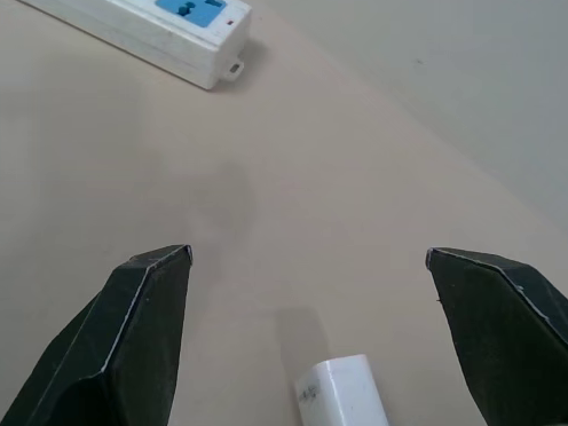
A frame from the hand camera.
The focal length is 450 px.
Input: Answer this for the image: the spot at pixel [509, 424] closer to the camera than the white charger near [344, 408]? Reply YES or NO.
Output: YES.
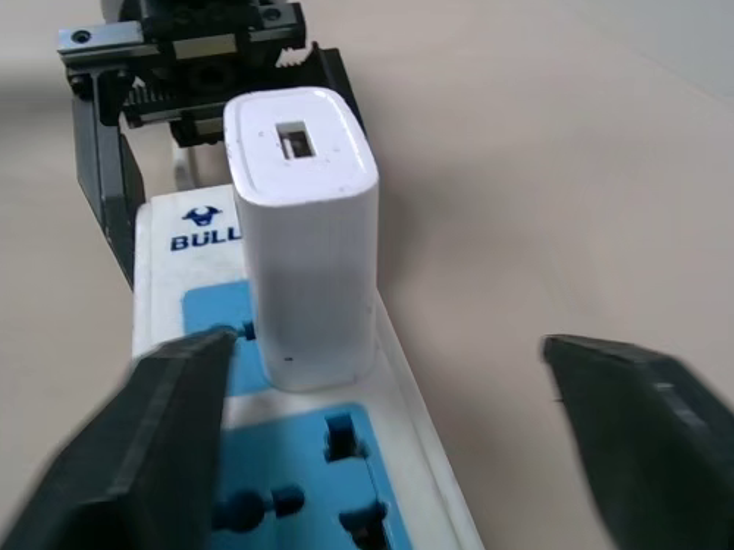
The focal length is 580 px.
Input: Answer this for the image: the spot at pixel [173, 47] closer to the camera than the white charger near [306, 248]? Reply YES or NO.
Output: NO.
